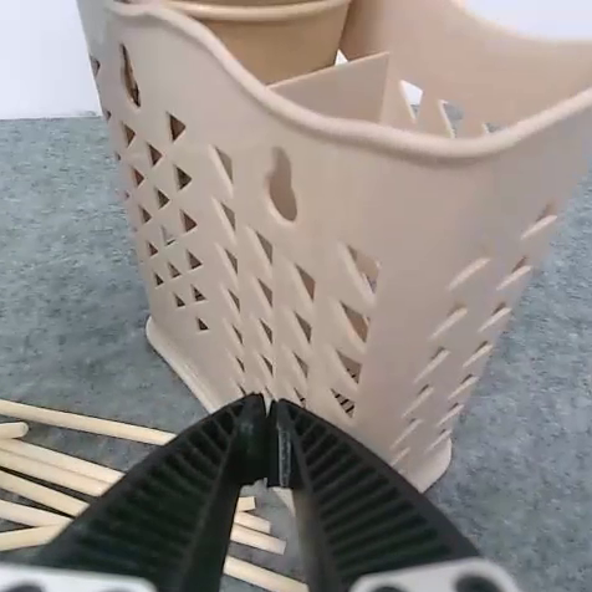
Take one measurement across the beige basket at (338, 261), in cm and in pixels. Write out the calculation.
True size ≈ 13.8 cm
Edge pixels: (106, 113), (530, 271)
Size in the image = sqrt((530 - 106)^2 + (271 - 113)^2) = 452 px
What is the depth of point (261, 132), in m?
0.12
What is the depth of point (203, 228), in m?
0.17
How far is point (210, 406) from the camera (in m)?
0.23
